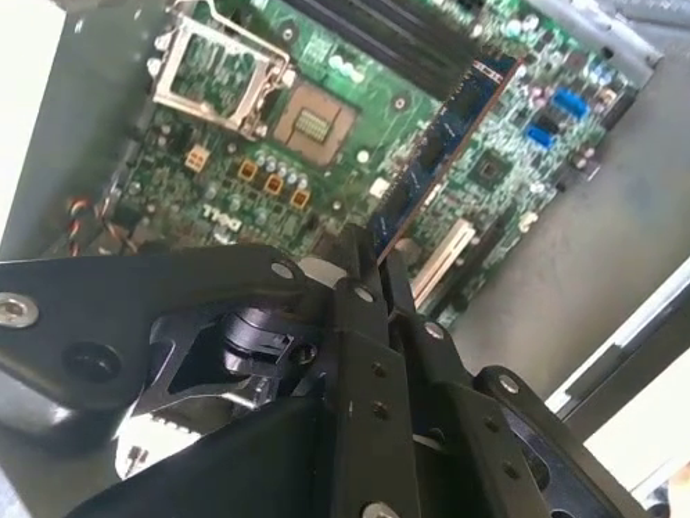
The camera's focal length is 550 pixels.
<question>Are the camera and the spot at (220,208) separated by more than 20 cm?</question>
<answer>yes</answer>
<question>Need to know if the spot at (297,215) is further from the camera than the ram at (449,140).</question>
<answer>yes</answer>
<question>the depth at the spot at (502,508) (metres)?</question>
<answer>0.070 m</answer>
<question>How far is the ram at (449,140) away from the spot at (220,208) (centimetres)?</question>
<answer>24.4 cm</answer>
